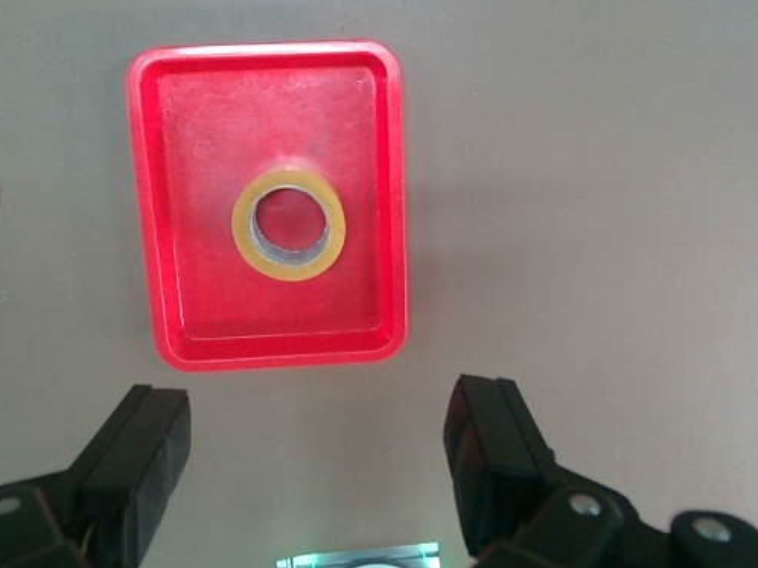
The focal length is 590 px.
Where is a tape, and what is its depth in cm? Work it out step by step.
Location: (288, 271)
Edge pixels: (232, 224), (344, 224)
Size in the image = 344 - 232 = 112 px
Physical size ≈ 11.1 cm
Depth = focal length · physical size / size in the image = 590 · 11.1 / 112 = 58.5 cm
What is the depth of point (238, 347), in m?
0.633
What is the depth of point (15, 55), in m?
0.576
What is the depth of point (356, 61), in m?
0.585
